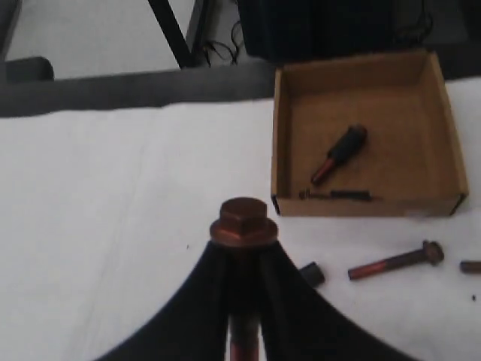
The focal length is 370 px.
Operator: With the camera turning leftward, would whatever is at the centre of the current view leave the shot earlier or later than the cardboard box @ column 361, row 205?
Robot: Later
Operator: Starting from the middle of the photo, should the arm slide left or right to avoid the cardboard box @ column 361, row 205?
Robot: Left
